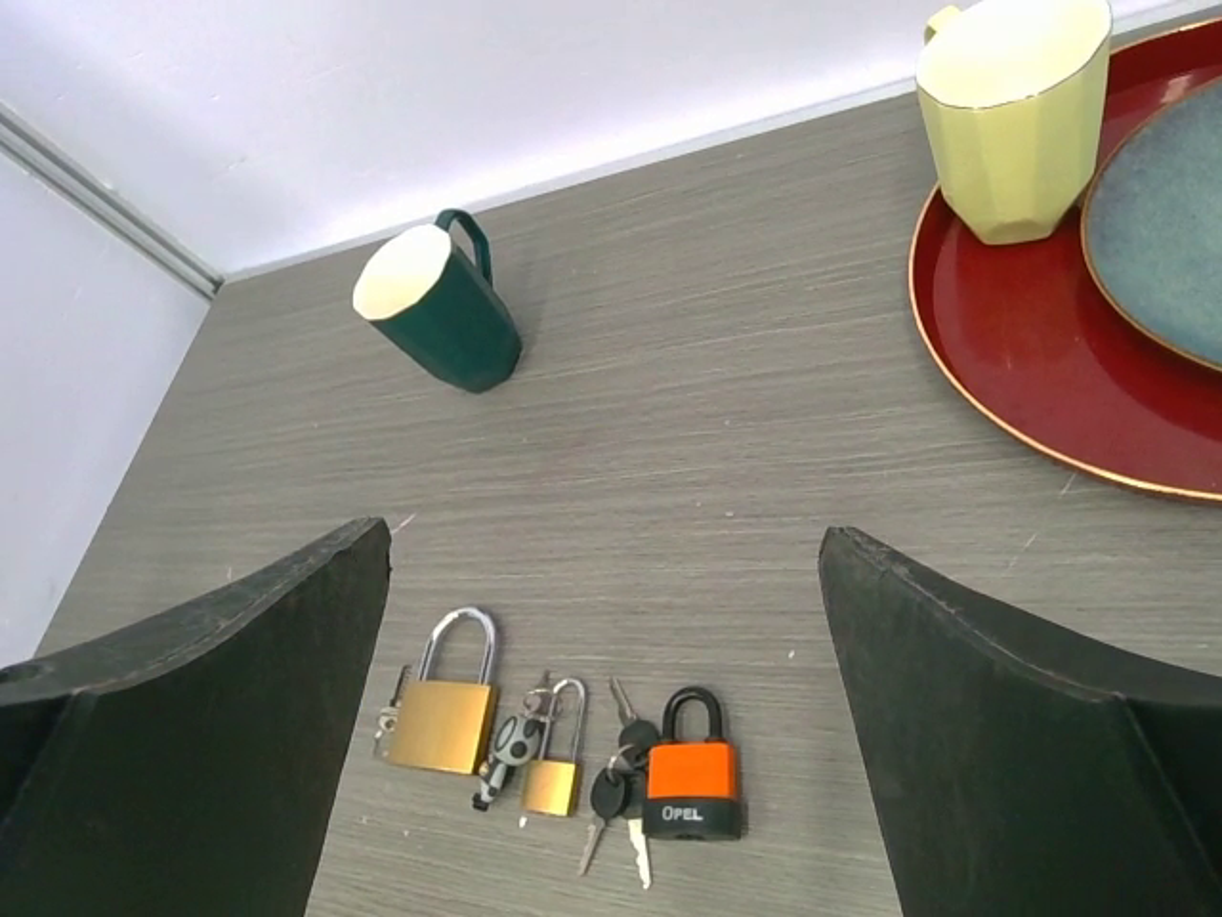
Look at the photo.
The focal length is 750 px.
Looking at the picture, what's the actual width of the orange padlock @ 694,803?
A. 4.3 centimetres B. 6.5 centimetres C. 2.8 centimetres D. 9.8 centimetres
A.
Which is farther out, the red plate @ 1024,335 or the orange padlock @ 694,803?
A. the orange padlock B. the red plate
B.
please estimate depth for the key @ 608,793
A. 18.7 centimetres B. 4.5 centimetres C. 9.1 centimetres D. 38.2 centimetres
D.
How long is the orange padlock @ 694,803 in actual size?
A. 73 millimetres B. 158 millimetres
A.
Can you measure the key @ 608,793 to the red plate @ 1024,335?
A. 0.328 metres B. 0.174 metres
A.
